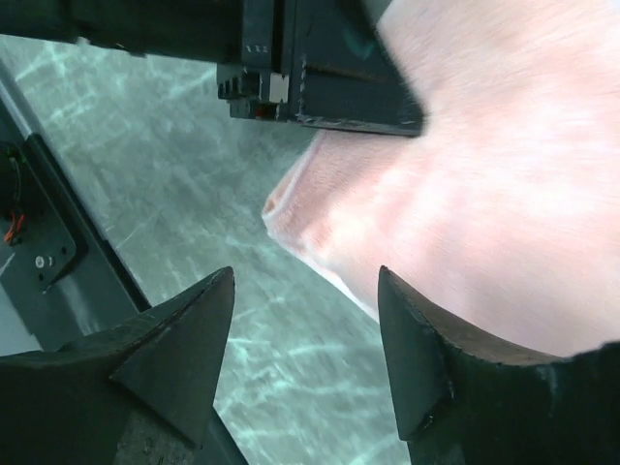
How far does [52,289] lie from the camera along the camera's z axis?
0.33 metres

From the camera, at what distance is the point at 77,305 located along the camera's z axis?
0.32m

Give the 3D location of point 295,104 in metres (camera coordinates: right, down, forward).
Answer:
(-0.009, -0.051, 0.153)

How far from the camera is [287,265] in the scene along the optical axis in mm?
251

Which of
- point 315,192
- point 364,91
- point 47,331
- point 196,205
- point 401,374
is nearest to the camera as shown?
point 401,374

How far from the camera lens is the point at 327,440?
0.25 metres

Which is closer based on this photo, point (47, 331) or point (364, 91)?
point (364, 91)

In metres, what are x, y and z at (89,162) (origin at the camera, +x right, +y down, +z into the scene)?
(-0.188, -0.056, 0.311)

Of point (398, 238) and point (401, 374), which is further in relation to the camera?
point (398, 238)

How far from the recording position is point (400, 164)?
214mm

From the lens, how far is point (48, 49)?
1.045 ft

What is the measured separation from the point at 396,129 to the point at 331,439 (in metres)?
0.20

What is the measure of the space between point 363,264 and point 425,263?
0.04 m

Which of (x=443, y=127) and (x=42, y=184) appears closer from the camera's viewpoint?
(x=443, y=127)

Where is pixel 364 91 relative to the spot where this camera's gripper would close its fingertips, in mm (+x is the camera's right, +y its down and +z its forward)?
(27, -83, 27)

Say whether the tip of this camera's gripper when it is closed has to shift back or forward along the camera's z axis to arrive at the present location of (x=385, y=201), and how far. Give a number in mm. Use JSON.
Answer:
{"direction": "forward", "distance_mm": 68}

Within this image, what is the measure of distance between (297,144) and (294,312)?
0.356 ft

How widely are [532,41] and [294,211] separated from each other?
0.15 meters

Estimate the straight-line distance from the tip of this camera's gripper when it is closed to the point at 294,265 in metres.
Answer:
0.10

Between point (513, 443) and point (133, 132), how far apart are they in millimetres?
311

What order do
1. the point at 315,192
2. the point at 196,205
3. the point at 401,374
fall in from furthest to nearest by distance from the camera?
the point at 196,205 → the point at 315,192 → the point at 401,374

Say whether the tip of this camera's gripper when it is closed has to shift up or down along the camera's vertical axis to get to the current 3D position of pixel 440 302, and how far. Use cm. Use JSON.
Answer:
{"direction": "down", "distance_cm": 2.1}

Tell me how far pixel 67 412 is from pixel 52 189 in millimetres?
333

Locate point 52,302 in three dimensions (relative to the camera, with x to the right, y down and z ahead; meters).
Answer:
(-0.234, 0.064, 0.334)

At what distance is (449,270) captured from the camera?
0.21 metres

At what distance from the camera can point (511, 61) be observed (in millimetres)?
191

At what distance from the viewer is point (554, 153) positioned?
18.7 centimetres
